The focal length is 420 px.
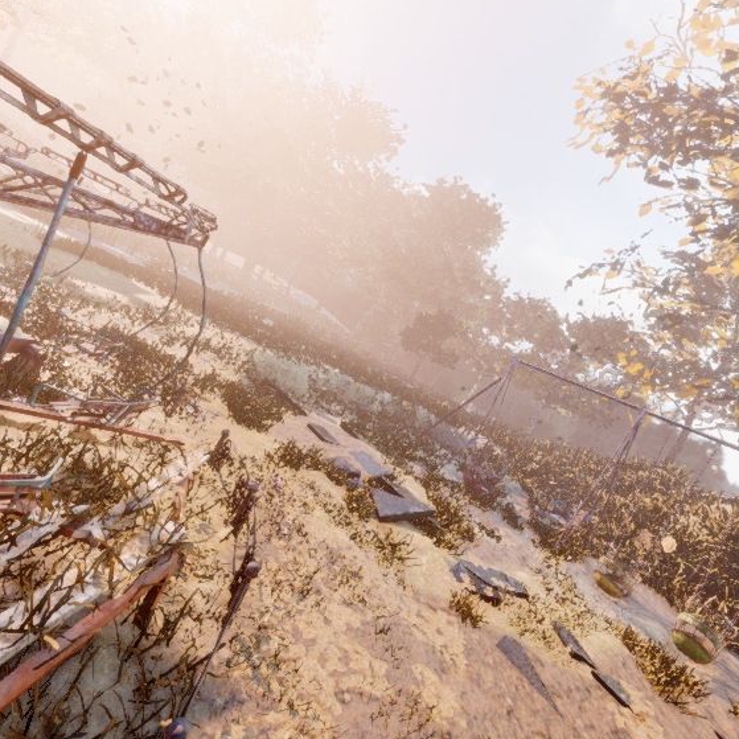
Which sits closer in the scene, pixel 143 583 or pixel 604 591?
pixel 143 583

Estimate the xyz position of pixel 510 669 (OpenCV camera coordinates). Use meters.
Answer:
(2.43, 5.10, 7.33)

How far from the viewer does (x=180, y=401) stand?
1051 cm

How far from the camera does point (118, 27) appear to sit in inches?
1738

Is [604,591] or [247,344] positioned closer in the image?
[604,591]

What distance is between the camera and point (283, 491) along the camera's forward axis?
346 inches

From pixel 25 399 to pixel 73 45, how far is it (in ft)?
184

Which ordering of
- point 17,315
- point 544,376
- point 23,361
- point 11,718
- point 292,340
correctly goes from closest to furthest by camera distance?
point 17,315 → point 11,718 → point 23,361 → point 292,340 → point 544,376

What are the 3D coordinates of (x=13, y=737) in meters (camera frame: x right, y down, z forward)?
(-2.53, 2.62, 3.28)

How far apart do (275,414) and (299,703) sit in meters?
10.4

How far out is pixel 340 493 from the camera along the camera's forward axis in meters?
10.8

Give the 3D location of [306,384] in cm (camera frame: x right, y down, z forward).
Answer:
(-303, 66, 2076)

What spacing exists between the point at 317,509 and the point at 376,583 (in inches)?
82.2

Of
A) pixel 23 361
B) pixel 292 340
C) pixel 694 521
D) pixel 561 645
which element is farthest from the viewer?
pixel 292 340

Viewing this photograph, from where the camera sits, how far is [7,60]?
43.2 meters

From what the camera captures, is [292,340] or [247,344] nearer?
[247,344]

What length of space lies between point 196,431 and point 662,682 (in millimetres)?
11813

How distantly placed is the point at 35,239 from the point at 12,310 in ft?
34.6

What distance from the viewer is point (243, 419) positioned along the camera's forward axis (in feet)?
39.4

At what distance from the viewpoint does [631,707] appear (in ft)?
25.5

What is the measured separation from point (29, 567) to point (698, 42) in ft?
92.6

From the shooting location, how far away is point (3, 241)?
16.6m

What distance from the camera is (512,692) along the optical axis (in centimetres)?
680
